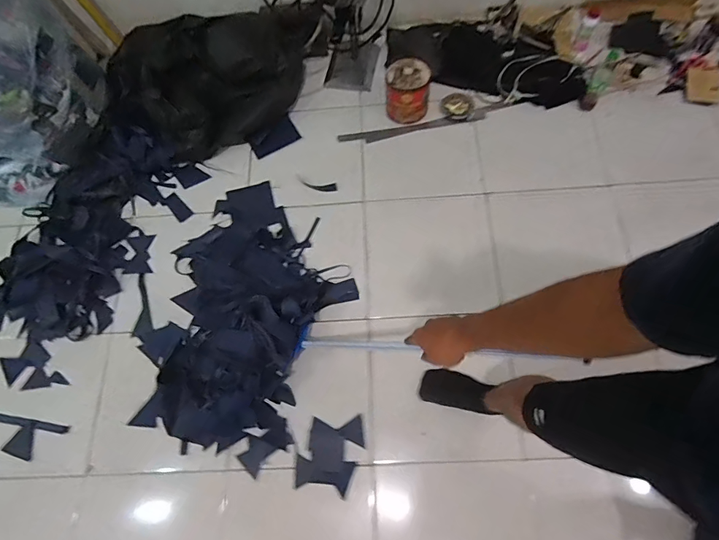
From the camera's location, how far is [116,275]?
1.310 meters

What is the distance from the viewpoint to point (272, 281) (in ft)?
4.123

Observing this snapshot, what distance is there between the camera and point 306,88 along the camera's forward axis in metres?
1.481

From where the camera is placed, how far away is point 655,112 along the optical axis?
4.563 ft

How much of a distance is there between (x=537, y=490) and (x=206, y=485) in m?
0.876

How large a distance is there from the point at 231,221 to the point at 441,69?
0.923 meters

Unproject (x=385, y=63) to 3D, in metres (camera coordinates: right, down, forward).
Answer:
(0.093, -0.735, 1.455)

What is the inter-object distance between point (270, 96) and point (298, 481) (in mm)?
1242

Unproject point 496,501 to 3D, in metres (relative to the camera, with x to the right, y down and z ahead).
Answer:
(0.361, 0.608, 1.046)

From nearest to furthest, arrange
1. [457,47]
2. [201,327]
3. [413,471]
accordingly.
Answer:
[413,471]
[201,327]
[457,47]

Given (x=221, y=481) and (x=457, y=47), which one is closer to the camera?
(x=221, y=481)

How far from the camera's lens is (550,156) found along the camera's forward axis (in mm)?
1409

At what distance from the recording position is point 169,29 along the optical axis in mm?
1348

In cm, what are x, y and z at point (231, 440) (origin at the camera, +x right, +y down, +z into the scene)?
(-35.0, 46.7, 112.1)

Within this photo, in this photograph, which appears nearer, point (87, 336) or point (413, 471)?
point (413, 471)

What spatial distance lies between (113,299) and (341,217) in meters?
0.754

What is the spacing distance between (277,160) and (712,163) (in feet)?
4.755

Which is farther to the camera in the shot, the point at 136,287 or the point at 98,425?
the point at 136,287

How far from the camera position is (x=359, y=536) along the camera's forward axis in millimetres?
1032

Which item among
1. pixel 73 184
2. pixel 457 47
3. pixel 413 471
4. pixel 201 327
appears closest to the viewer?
pixel 413 471

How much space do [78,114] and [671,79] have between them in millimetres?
2002

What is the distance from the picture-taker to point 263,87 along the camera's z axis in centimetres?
144.7

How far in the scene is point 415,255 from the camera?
1285 millimetres
